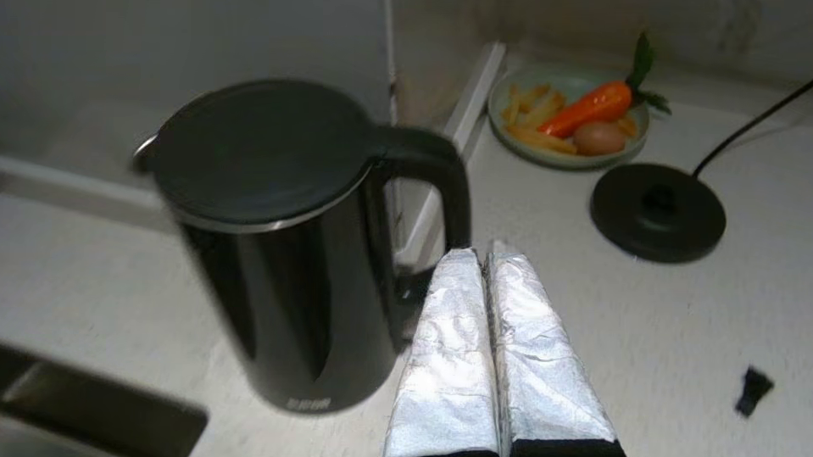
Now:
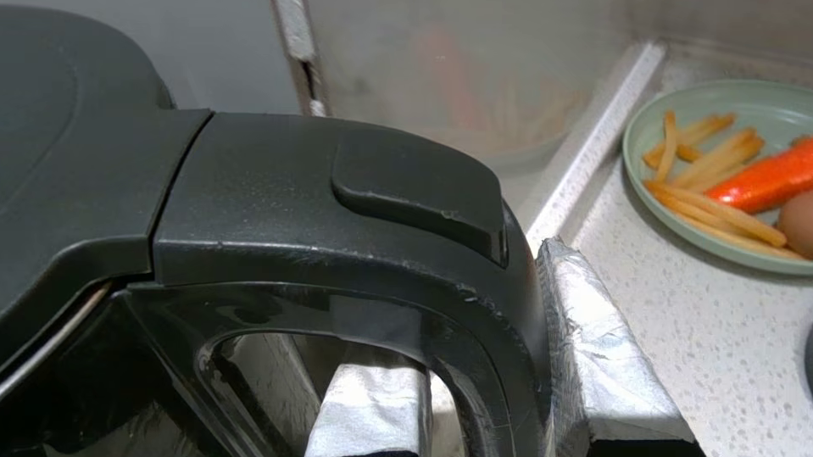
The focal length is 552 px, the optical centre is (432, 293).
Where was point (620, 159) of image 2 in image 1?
[487, 114]
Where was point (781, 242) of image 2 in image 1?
[574, 151]
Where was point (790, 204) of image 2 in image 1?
[577, 131]
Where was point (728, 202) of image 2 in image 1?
[548, 133]
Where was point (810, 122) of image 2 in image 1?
[586, 85]
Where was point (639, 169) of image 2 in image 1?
[499, 120]
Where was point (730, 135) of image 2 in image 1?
[547, 96]
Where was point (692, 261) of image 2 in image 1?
[532, 167]
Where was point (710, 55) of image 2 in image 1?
[531, 48]
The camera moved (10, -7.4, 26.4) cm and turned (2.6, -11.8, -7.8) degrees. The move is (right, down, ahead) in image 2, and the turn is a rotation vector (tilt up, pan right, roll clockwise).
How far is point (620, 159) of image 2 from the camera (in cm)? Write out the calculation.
Same point in image 1: (487, 114)
Lens distortion: small
Without the rotation = (487, 114) rotated by (-2.6, 11.8, 7.8) degrees = (627, 151)
Shift in y = 151 - 159 = -8 px, too small to triangulate
Estimated depth ~ 41.2 cm
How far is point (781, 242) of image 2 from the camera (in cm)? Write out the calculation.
Same point in image 1: (574, 151)
Lens distortion: small
Without the rotation = (574, 151) rotated by (-2.6, 11.8, 7.8) degrees = (720, 197)
Shift in x = 720 - 781 = -61 px
Pixels from centre = 720 - 432 = 288 px
Depth = (focal length * move right - pixels from centre * move ahead) / shift = (552 * 10 - 288 * 26.4) / (-61) = (5520 - 7603.2) / (-61) = -2083.2 / (-61) = 34.2 cm
